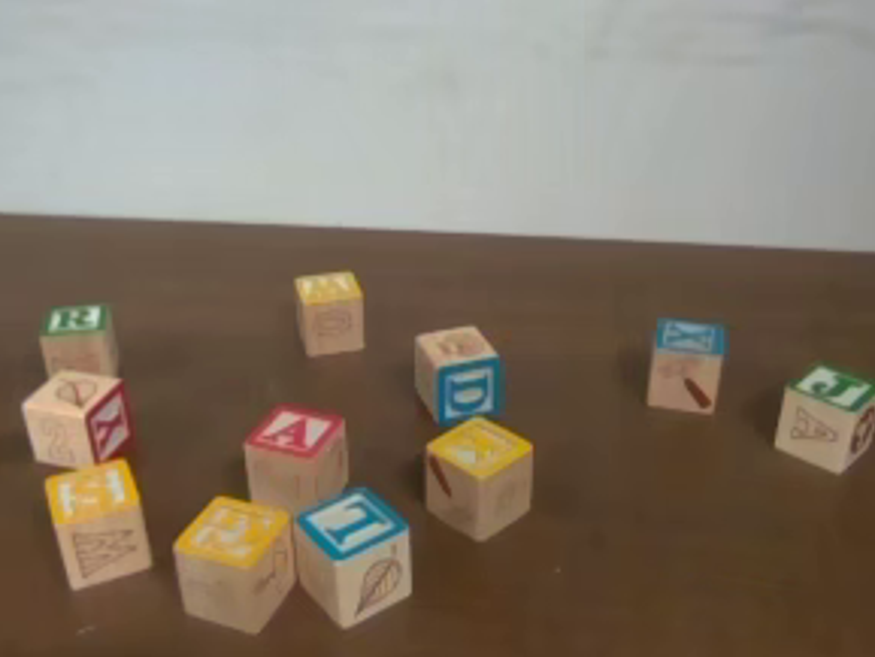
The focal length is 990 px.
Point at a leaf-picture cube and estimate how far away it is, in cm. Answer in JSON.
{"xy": [349, 534], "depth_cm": 33.5}
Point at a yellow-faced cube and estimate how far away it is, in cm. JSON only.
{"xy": [89, 495], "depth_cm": 35.9}
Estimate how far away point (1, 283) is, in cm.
59.0
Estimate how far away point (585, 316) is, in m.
0.542
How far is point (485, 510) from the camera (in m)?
0.373
